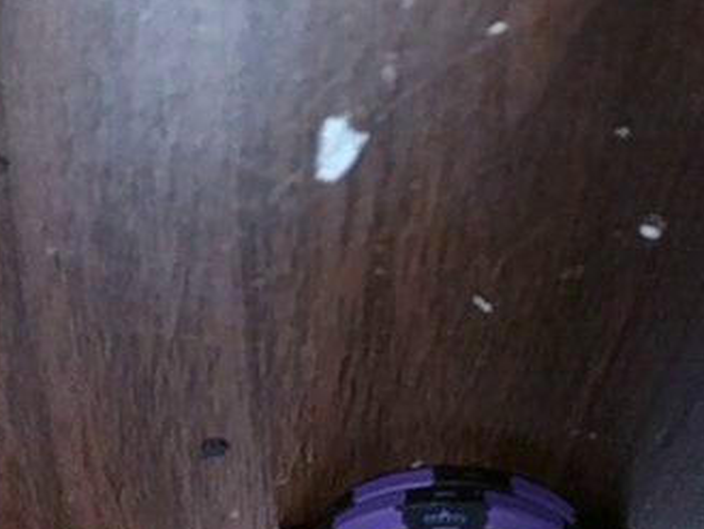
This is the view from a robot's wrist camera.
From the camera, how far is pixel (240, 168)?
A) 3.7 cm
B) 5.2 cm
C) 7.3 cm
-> C
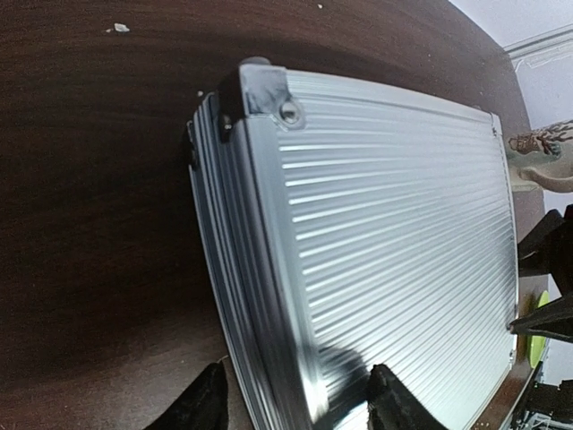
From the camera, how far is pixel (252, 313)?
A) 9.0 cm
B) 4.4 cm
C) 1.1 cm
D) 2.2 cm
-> A
